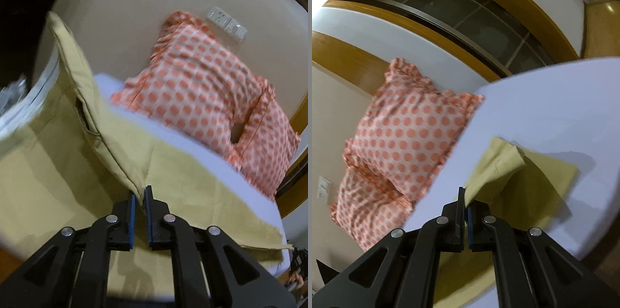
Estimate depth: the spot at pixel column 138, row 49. about 47.0 cm
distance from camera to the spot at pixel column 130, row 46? about 46.5 cm
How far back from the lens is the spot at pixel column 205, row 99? about 42.5 cm
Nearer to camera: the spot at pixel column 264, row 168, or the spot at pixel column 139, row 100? the spot at pixel column 139, row 100
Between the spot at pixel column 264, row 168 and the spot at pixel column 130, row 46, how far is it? about 76.4 cm
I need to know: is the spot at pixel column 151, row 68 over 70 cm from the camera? no
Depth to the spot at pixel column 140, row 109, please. about 40.6 cm
